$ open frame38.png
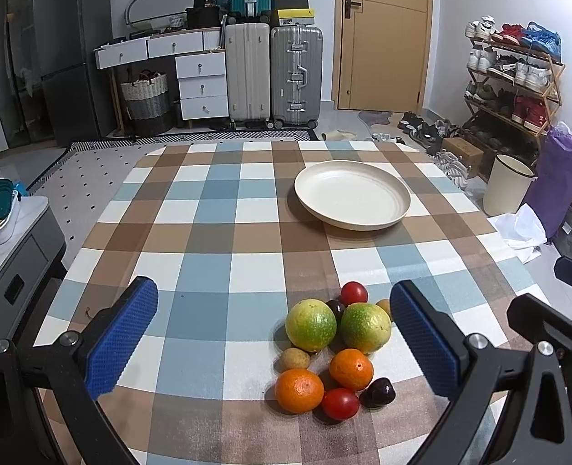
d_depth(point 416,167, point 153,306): 0.47 m
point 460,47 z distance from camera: 1.60 m
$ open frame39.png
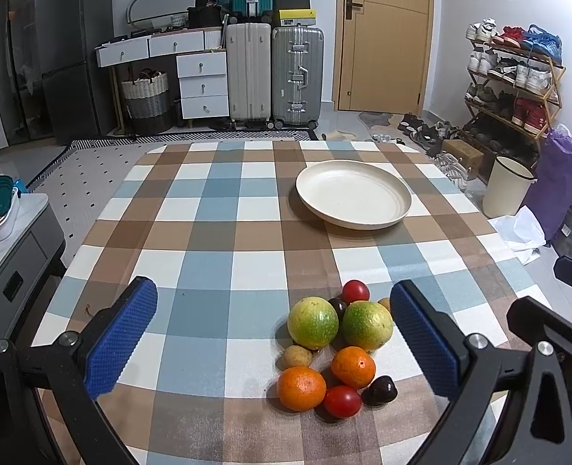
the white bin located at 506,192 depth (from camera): 1.03 m
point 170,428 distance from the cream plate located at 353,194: 0.43 m
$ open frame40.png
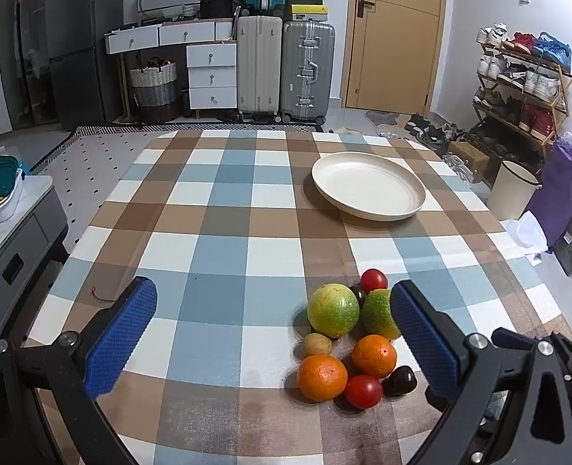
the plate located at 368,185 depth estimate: 0.46 m
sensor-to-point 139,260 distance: 0.31 m
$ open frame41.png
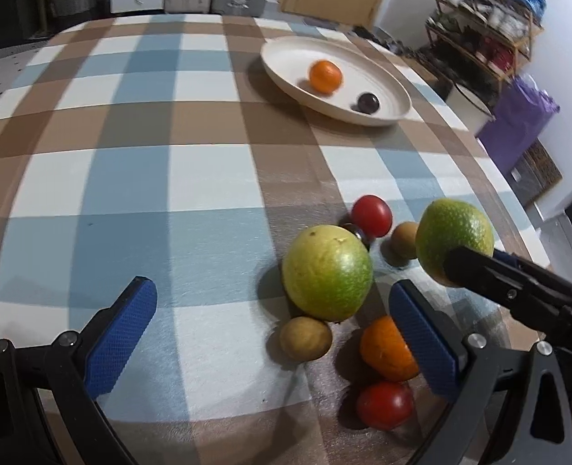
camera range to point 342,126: 0.27 m
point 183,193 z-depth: 0.18 m
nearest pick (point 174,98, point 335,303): Point 335,303
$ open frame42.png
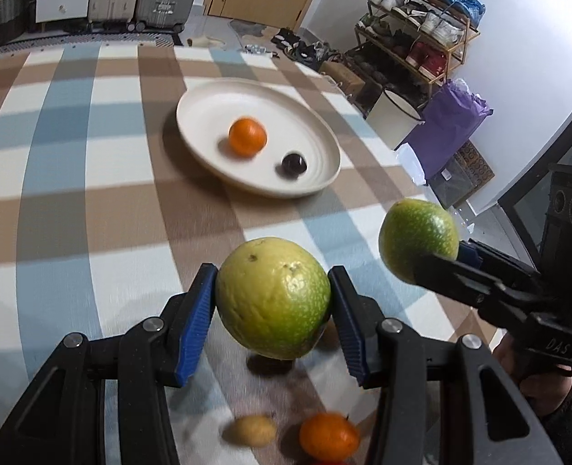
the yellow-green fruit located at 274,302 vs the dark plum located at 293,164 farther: The dark plum
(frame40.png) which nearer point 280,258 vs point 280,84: Point 280,258
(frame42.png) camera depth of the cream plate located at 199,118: 0.28 m
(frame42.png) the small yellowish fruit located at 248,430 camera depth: 0.14 m
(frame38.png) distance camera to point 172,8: 1.51 m
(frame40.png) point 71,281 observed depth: 0.27 m
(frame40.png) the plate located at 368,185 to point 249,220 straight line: 0.22 m
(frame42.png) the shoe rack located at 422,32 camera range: 1.05 m
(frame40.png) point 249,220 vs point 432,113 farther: Point 432,113
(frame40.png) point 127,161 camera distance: 1.35 m
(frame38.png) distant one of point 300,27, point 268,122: Point 268,122
